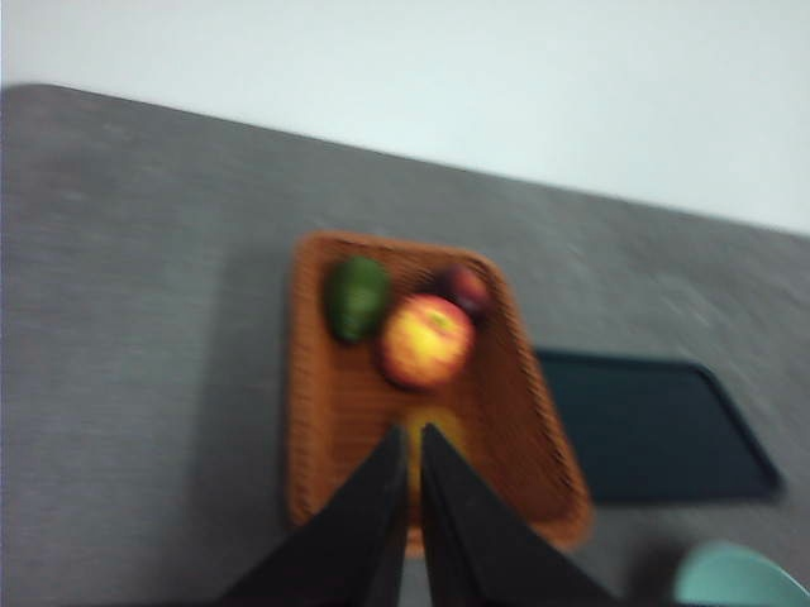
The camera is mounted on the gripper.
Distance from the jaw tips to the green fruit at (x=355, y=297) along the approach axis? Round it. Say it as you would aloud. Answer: Thirty-three centimetres
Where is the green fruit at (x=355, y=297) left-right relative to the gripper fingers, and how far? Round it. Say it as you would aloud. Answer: Five centimetres left
